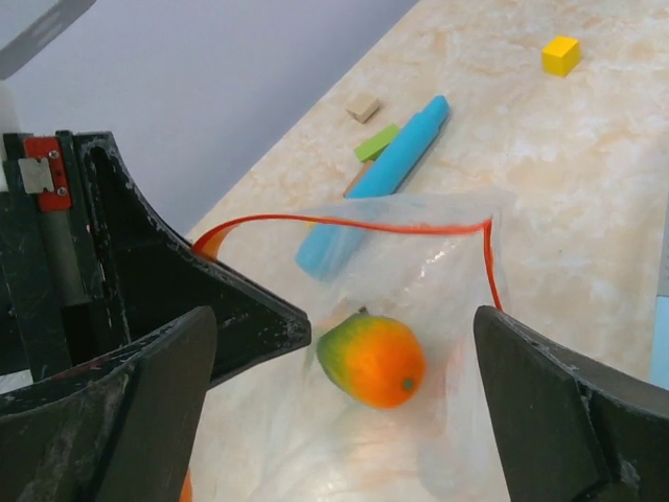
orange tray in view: No.
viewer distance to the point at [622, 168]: 36 cm.
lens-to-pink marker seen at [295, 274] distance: Pink marker not found.
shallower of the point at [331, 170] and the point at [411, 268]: The point at [411, 268].
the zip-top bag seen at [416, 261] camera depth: 41 cm.
